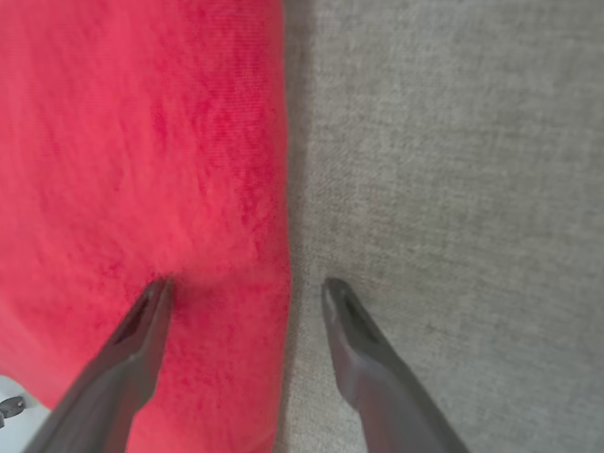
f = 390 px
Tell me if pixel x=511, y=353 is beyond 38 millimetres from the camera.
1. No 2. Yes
2
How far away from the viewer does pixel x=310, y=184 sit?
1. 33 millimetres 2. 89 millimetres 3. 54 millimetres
2
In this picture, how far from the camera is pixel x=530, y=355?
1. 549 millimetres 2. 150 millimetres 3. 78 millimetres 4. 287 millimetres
3
